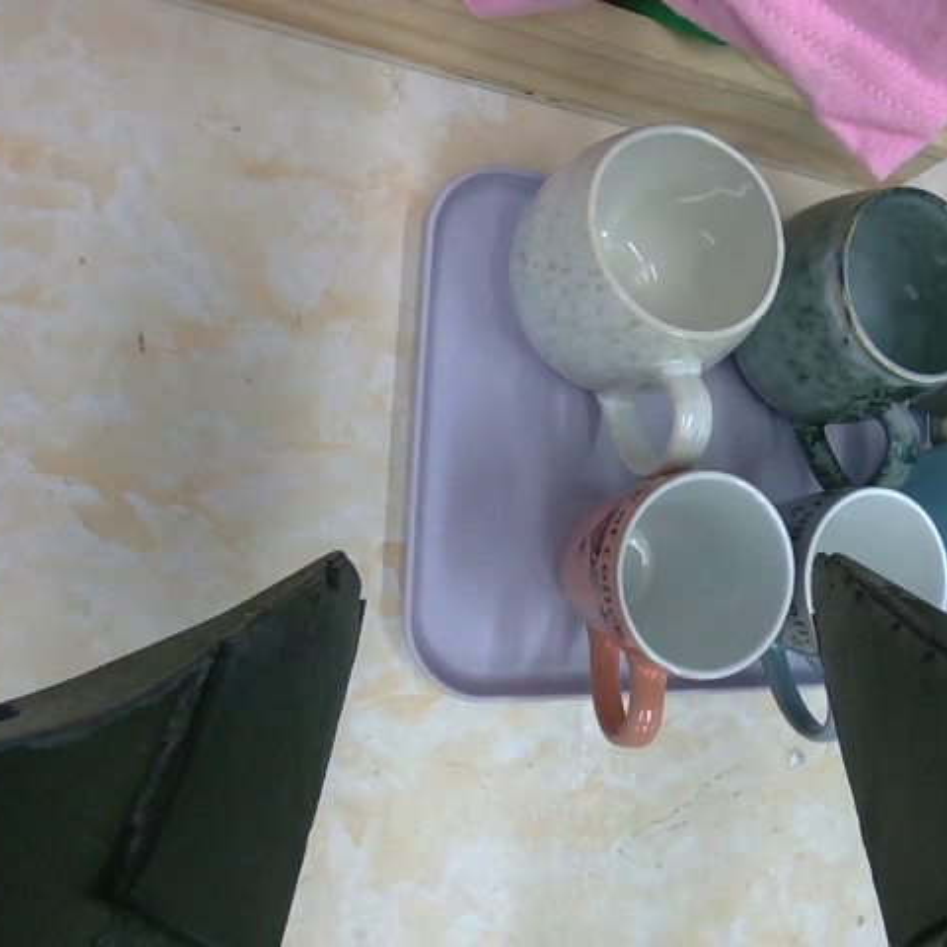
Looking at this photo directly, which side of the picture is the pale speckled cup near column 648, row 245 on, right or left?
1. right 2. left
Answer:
1
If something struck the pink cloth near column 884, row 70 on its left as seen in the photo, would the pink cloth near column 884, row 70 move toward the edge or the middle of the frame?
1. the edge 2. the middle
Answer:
1
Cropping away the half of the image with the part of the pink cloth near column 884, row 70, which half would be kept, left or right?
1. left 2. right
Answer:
1
